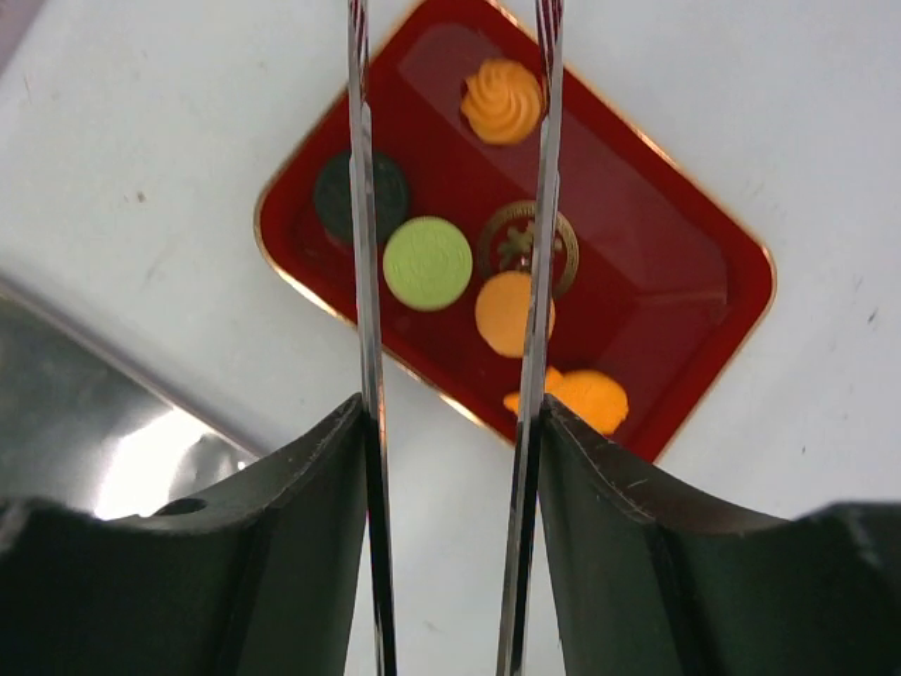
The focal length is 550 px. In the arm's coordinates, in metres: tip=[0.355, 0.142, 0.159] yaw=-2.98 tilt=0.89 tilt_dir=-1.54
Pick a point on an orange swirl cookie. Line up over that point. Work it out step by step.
Orange swirl cookie: at (501, 106)
Going straight down, the gripper lands at: (417, 375)
Error right in the image ≈ 0.043 m
Error up in the image ≈ 0.131 m
Image right, in the arm's axes = (cos(yaw), sin(yaw)) = (cos(-2.98), sin(-2.98)) = (-0.987, -0.161)
Image up, in the arm's axes = (-sin(yaw), cos(yaw)) = (0.161, -0.987)
Move = error right × image right + error up × image up = 0.043 × (-0.987, -0.161) + 0.131 × (0.161, -0.987) = (-0.021, -0.136) m
New position = tip + move = (0.355, 0.142) + (-0.021, -0.136) = (0.334, 0.006) m
Length of the move = √((-0.021)² + (-0.136)²) = 0.138 m
Lined up before the move (within 0.02 m)? 0.138 ≥ 0.02, so no
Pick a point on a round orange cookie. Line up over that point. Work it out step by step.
Round orange cookie: at (501, 303)
Going straight down, the gripper lands at: (417, 375)
Error right in the image ≈ 0.043 m
Error up in the image ≈ 0.035 m
Image right, in the arm's axes = (cos(yaw), sin(yaw)) = (cos(-2.98), sin(-2.98)) = (-0.987, -0.161)
Image up, in the arm's axes = (-sin(yaw), cos(yaw)) = (0.161, -0.987)
Move = error right × image right + error up × image up = 0.043 × (-0.987, -0.161) + 0.035 × (0.161, -0.987) = (-0.037, -0.041) m
New position = tip + move = (0.355, 0.142) + (-0.037, -0.041) = (0.318, 0.101) m
Length of the move = √((-0.037)² + (-0.041)²) = 0.055 m
Lined up before the move (within 0.02 m)? 0.055 ≥ 0.02, so no
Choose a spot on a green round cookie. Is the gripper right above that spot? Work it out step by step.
Green round cookie: at (427, 261)
Going straight down, the gripper lands at: (417, 375)
Error right in the image ≈ 0.006 m
Error up in the image ≈ 0.056 m
Image right, in the arm's axes = (cos(yaw), sin(yaw)) = (cos(-2.98), sin(-2.98)) = (-0.987, -0.161)
Image up, in the arm's axes = (-sin(yaw), cos(yaw)) = (0.161, -0.987)
Move = error right × image right + error up × image up = 0.006 × (-0.987, -0.161) + 0.056 × (0.161, -0.987) = (0.003, -0.056) m
New position = tip + move = (0.355, 0.142) + (0.003, -0.056) = (0.358, 0.086) m
Length of the move = √(0.003² + (-0.056)²) = 0.056 m
Lined up (within 0.02 m)? 0.056 ≥ 0.02, so no
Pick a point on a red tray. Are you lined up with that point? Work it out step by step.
Red tray: at (668, 295)
Going straight down, the gripper lands at: (417, 375)
Error right in the image ≈ 0.139 m
Error up in the image ≈ 0.040 m
Image right, in the arm's axes = (cos(yaw), sin(yaw)) = (cos(-2.98), sin(-2.98)) = (-0.987, -0.161)
Image up, in the arm's axes = (-sin(yaw), cos(yaw)) = (0.161, -0.987)
Move = error right × image right + error up × image up = 0.139 × (-0.987, -0.161) + 0.040 × (0.161, -0.987) = (-0.131, -0.062) m
New position = tip + move = (0.355, 0.142) + (-0.131, -0.062) = (0.224, 0.080) m
Length of the move = √((-0.131)² + (-0.062)²) = 0.145 m
Lined up (within 0.02 m)? 0.145 ≥ 0.02, so no
